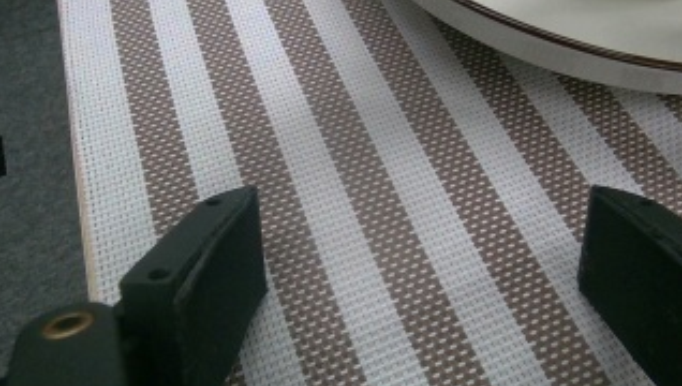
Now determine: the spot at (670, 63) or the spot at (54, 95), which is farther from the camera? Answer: spot at (54, 95)
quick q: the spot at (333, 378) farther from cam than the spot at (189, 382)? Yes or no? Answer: Yes.
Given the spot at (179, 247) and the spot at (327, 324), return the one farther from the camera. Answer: spot at (327, 324)
